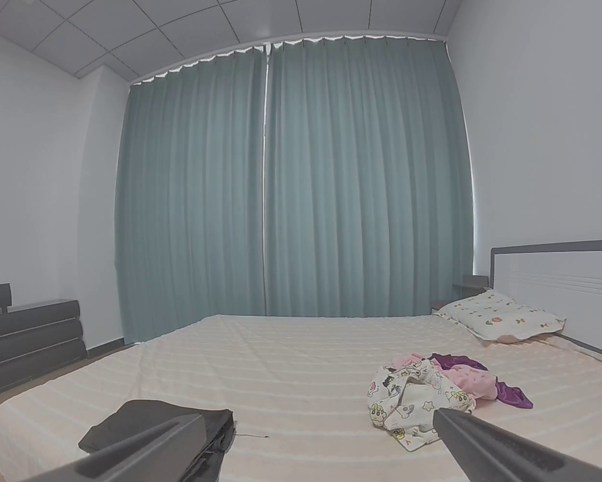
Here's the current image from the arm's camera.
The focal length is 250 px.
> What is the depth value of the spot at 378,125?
1.97m
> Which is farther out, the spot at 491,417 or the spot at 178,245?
the spot at 178,245
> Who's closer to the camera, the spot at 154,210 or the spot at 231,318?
the spot at 231,318
